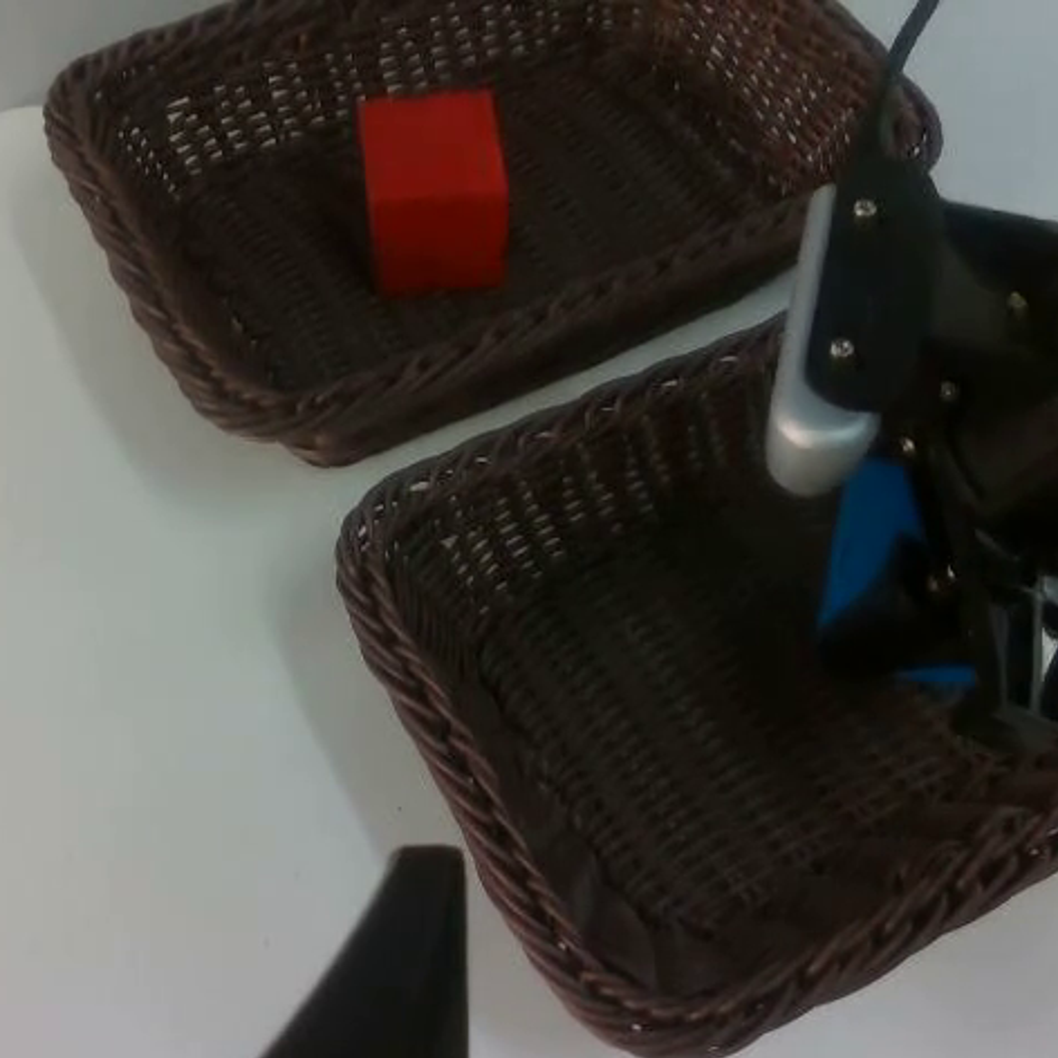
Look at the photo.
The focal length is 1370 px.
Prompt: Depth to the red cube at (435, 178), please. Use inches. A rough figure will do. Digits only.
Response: 19

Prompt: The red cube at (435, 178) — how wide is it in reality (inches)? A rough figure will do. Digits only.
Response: 2

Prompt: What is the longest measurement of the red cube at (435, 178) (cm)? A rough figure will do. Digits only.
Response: 7

